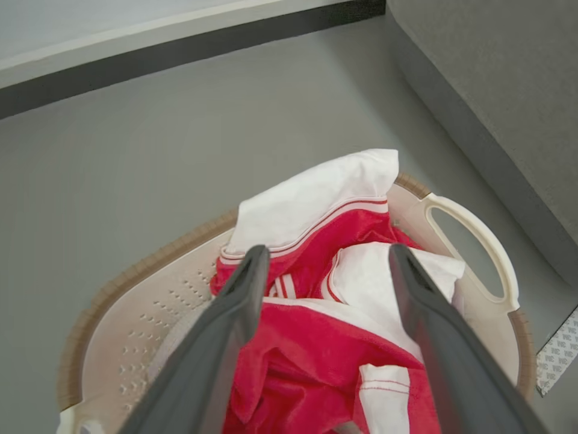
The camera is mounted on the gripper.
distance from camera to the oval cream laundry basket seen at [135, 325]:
0.218 m.
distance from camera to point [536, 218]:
0.333 m.
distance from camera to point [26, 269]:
0.325 m.
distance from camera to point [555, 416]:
0.312 m.
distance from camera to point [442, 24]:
0.337 m.
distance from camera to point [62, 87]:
0.407 m.
